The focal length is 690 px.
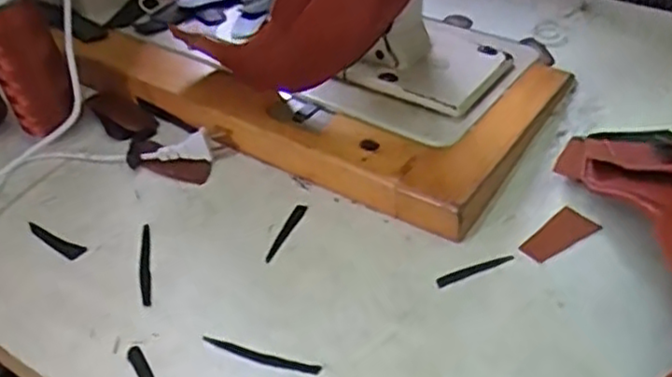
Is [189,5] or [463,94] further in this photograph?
[189,5]

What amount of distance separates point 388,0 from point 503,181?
0.489ft

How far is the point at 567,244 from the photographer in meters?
0.447

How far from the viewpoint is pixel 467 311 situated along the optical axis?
1.365 ft

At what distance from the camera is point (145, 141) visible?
548 millimetres

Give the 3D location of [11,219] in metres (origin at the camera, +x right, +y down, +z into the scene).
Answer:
(-0.233, 0.022, 0.498)

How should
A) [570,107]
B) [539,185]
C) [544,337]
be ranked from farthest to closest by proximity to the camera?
[570,107], [539,185], [544,337]

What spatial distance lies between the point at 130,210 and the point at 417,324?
22.1 cm

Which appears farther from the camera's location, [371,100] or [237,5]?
[237,5]

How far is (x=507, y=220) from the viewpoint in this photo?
46.4 cm

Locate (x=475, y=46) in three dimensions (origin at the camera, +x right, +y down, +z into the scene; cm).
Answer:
(12.3, -12.5, 60.9)

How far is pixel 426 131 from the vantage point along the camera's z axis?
49.8 cm

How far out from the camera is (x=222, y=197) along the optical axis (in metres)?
0.512

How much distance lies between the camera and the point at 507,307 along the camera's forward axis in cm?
41.6

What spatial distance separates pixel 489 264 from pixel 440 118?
4.84 inches

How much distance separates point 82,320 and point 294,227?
5.79 inches

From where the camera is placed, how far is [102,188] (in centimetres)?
51.1

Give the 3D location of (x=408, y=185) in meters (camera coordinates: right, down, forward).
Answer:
(0.047, -0.002, 0.447)

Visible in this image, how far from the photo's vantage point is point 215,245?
46.7cm

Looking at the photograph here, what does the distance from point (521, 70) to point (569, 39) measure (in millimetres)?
83

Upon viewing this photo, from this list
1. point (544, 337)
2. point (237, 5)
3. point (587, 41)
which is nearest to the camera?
point (544, 337)

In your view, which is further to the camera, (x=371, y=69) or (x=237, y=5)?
(x=237, y=5)

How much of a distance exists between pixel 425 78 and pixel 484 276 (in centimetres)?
18.5
